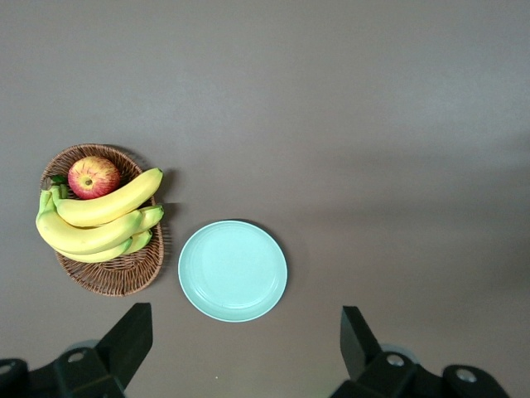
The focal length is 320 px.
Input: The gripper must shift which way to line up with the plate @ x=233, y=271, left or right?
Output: left
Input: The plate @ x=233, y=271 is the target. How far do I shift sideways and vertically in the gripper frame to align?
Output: left 5.5 cm, down 10.5 cm
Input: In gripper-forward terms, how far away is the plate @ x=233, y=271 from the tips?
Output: 43.0 cm
